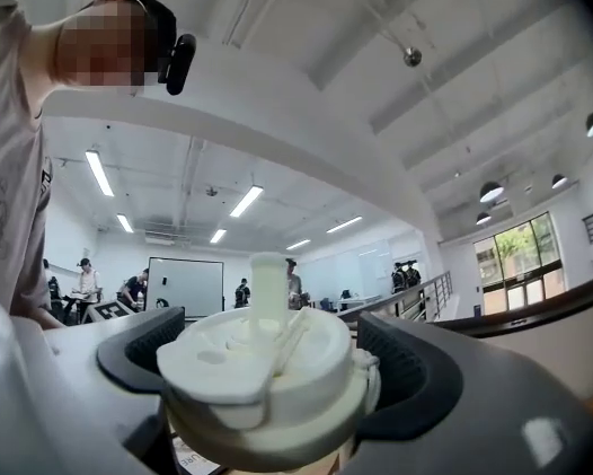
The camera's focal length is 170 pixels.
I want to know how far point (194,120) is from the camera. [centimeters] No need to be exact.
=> 77
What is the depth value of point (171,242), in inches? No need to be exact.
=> 183
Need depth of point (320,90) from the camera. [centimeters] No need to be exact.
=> 186
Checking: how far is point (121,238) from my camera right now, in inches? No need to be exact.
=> 146
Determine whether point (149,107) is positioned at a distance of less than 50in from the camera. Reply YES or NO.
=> YES
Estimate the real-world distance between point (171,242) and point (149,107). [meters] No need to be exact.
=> 5.27
